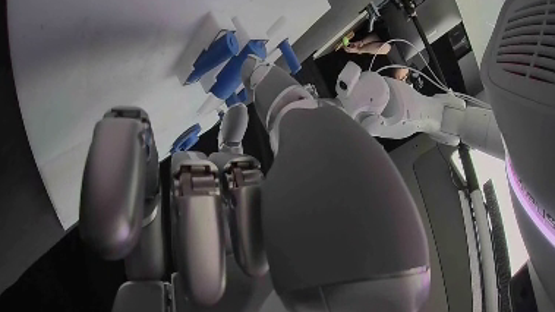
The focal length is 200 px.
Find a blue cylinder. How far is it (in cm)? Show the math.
Position in the image: (226, 82)
Edges: (215, 94), (262, 42)
Span in the image = √((262 - 215)² + (94 - 42)²) = 70 px
Actual span ≈ 5.9 cm
Distance = focal length × actual span / span in the image = 200 × 5.9 / 70 = 16.9 cm
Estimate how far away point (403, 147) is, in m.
2.43
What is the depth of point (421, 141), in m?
2.21
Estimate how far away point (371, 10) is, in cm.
127.7
